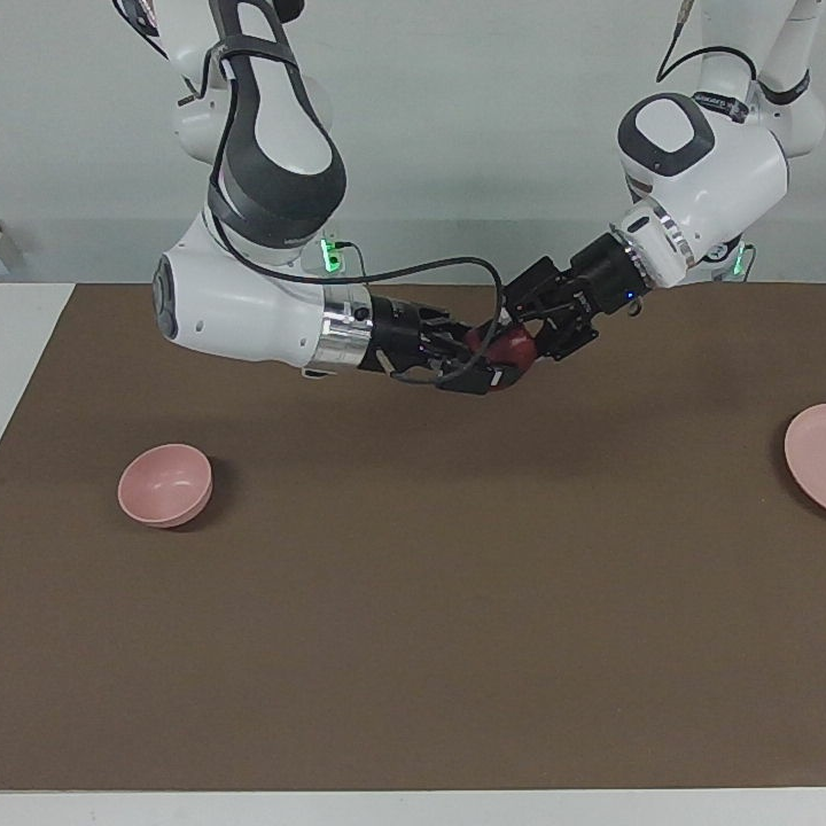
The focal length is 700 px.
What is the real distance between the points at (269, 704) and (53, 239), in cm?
166.7
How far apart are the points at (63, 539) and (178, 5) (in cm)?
68.2
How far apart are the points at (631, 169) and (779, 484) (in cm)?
51.7
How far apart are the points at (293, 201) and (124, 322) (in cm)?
76.2
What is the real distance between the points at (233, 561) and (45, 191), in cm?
141.8
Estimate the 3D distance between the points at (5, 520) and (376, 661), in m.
0.556
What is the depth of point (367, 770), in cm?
78.8
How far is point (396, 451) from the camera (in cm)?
103.7
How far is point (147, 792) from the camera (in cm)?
77.3
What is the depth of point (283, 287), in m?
0.608
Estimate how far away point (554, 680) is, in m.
0.846
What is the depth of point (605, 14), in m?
1.491
